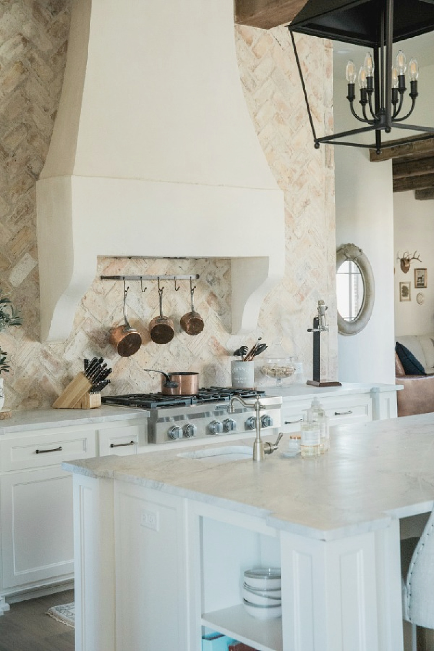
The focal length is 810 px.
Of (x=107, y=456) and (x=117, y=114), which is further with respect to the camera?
(x=117, y=114)

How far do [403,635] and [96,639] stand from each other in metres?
1.09

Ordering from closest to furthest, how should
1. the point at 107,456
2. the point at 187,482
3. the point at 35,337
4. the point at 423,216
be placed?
the point at 187,482 → the point at 107,456 → the point at 35,337 → the point at 423,216

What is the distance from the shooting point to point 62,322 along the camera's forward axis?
4934 mm

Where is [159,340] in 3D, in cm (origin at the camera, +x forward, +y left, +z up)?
(546, 39, -10)

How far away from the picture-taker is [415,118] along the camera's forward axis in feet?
29.8

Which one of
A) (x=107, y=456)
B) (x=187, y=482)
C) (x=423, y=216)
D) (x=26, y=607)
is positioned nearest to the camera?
(x=187, y=482)

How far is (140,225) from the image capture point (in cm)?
489

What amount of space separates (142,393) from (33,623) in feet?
5.90

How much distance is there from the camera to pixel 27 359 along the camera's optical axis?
16.3 ft

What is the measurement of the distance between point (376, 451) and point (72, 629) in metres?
1.77

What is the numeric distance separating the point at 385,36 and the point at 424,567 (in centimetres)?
189

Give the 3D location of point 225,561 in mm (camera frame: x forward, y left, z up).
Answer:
(2664, -28, -780)

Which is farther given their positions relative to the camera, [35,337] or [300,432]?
[35,337]

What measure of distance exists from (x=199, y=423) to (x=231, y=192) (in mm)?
1528

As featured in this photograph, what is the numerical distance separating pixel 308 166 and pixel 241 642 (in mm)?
4551

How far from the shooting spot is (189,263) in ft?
18.8

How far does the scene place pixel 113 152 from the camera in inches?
188

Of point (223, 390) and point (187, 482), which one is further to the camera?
point (223, 390)

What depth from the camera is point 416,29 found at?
9.75 feet

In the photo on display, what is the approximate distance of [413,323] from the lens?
12336 millimetres

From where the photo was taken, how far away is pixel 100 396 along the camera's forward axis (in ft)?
16.1

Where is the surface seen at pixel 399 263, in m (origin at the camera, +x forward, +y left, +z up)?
(12.26, -2.78, 0.95)
